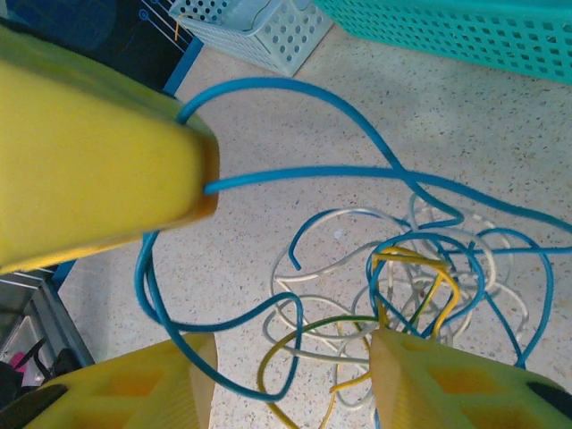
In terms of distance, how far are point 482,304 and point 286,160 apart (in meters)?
0.24

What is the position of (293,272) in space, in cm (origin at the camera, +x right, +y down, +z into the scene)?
(0.6, 5.1, 32.9)

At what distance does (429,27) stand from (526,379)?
288 mm

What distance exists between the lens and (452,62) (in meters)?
0.32

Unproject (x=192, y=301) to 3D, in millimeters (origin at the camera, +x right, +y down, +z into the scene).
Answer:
(-106, 94, 392)

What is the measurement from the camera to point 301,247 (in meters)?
0.34

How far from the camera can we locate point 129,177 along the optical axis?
56mm

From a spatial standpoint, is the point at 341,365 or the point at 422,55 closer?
the point at 341,365

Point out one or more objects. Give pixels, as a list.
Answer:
- cables [407, 268]

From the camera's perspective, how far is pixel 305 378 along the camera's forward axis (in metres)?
0.28

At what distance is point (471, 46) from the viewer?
274 millimetres

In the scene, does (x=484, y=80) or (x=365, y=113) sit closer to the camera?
(x=484, y=80)

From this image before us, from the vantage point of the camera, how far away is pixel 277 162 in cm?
40.1

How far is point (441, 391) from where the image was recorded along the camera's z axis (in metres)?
0.06

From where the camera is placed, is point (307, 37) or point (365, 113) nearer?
point (365, 113)

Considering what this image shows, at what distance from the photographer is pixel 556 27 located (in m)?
0.20

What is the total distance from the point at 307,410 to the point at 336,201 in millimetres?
179

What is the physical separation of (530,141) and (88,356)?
0.55 meters
